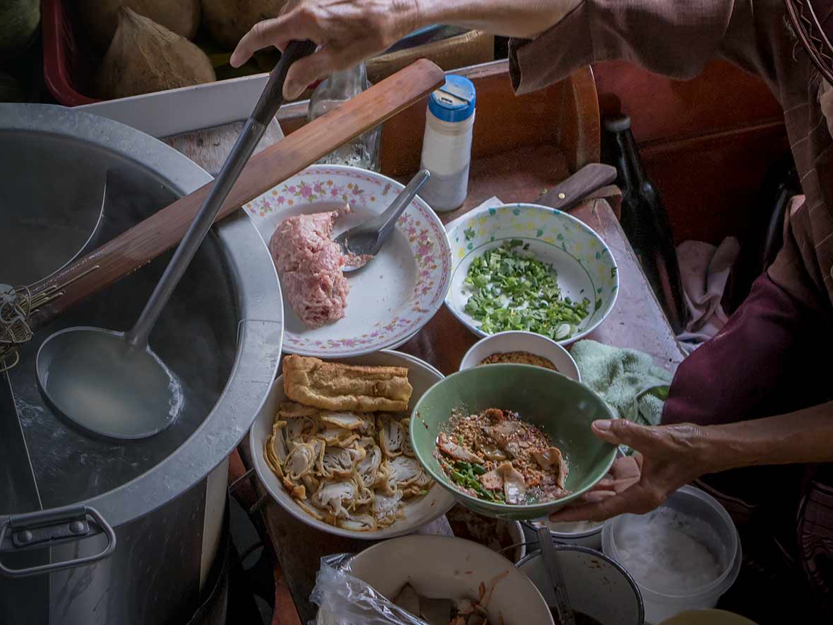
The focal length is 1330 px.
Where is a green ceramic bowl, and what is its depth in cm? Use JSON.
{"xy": [530, 405], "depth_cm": 120.4}
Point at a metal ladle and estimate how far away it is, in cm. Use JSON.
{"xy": [126, 359], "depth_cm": 112.8}
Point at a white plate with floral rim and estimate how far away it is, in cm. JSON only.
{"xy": [382, 278], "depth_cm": 132.6}
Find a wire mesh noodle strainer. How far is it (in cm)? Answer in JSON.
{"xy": [15, 315], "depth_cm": 101.5}
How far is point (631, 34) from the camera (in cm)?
113.8
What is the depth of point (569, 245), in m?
1.392
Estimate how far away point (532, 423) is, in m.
1.200
